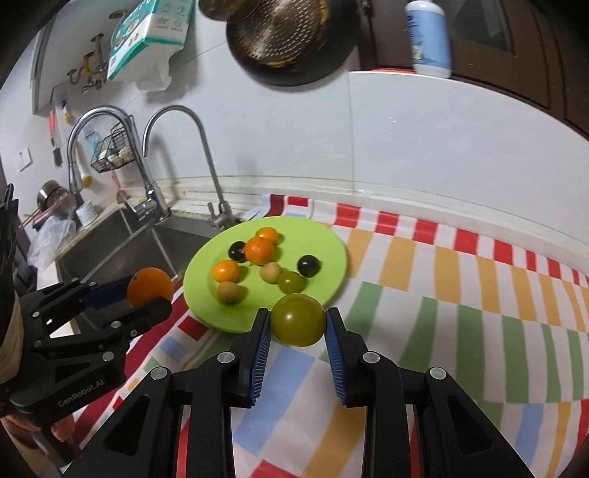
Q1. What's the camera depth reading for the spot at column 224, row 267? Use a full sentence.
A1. The distance from the camera to the spot at column 224, row 267 is 27.7 cm.

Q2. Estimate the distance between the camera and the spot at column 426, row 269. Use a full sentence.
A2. The spot at column 426, row 269 sits 26.9 cm from the camera.

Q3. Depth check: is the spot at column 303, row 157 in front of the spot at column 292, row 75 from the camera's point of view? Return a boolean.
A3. False

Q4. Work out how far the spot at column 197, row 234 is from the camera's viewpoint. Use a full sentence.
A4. From the viewpoint of this photo, the spot at column 197, row 234 is 45.5 cm away.

